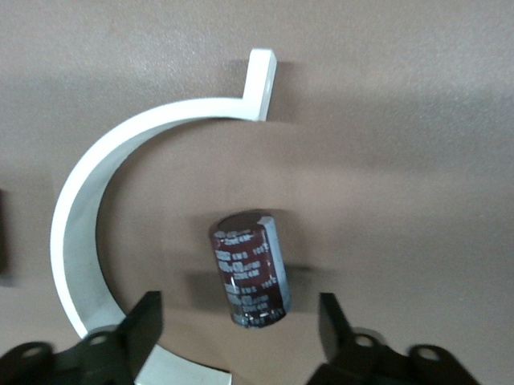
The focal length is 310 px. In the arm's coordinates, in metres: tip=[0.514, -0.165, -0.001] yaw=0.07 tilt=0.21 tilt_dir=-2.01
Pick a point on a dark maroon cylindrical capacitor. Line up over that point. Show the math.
Dark maroon cylindrical capacitor: pixel (250, 269)
Where the gripper would land: (241, 307)
Offset right in the picture: about 0.010 m
Offset up in the picture: about 0.038 m
Picture right, in the arm's axes = (cos(yaw), sin(yaw)) = (cos(0.07), sin(0.07)) = (0.998, 0.070)
Picture up, in the arm's axes = (-sin(yaw), cos(yaw)) = (-0.070, 0.998)
Move = offset right * picture right + offset up * picture up = 0.010 * (0.998, 0.070) + 0.038 * (-0.070, 0.998) = (0.007, 0.039) m
Goal = tip + move = (0.514, -0.165) + (0.007, 0.039) = (0.521, -0.126) m
Distance to move = sqrt(0.007^2 + 0.039^2) = 0.040 m
Lined up already (within 0.02 m)? 0.040 >= 0.02, so no
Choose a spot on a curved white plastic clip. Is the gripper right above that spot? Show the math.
Curved white plastic clip: pixel (89, 217)
Where the gripper would land: (241, 307)
Offset right in the picture: about -0.072 m
Offset up in the picture: about 0.054 m
Picture right, in the arm's axes = (cos(yaw), sin(yaw)) = (cos(0.07), sin(0.07)) = (0.998, 0.070)
Picture up, in the arm's axes = (-sin(yaw), cos(yaw)) = (-0.070, 0.998)
Move = offset right * picture right + offset up * picture up = -0.072 * (0.998, 0.070) + 0.054 * (-0.070, 0.998) = (-0.076, 0.049) m
Goal = tip + move = (0.514, -0.165) + (-0.076, 0.049) = (0.438, -0.116) m
Distance to move = sqrt((-0.076)^2 + 0.049^2) = 0.090 m
Lined up (within 0.02 m)? 0.090 >= 0.02, so no
